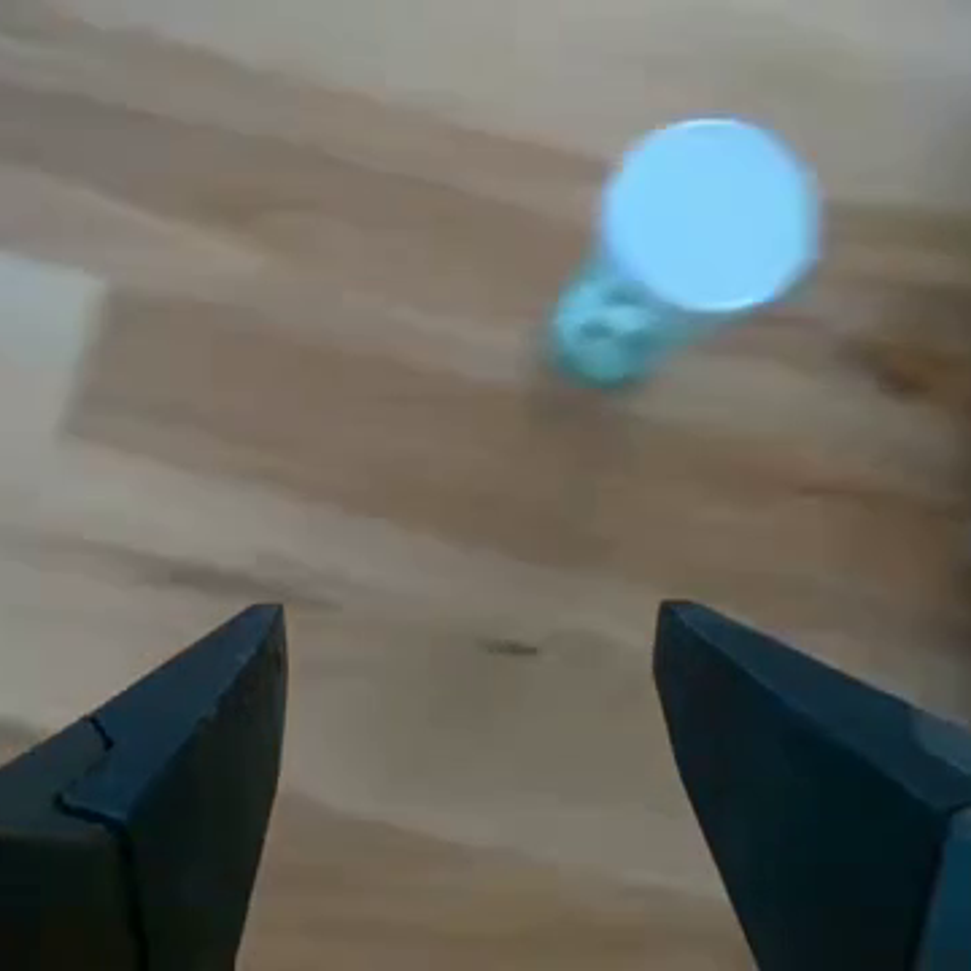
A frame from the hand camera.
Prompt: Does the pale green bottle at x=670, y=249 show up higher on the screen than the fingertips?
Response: yes

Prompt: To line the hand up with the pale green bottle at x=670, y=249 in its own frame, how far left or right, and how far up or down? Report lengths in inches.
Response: right by 1.0 in, up by 1.8 in

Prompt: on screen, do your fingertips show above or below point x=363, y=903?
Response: above

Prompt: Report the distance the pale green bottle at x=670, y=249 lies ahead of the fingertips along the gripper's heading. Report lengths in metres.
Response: 0.024 m

